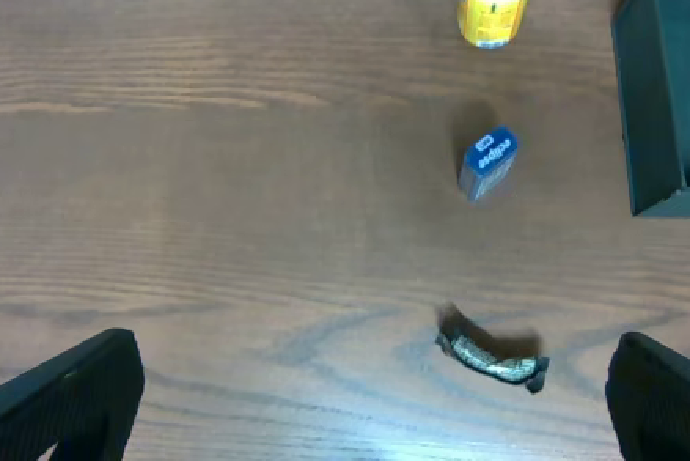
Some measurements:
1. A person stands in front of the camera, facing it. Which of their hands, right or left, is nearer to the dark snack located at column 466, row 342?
Left
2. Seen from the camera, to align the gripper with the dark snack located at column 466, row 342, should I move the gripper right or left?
Right
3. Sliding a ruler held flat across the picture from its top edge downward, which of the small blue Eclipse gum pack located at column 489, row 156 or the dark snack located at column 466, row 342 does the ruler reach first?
The small blue Eclipse gum pack
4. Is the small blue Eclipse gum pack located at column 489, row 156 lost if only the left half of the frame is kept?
Yes
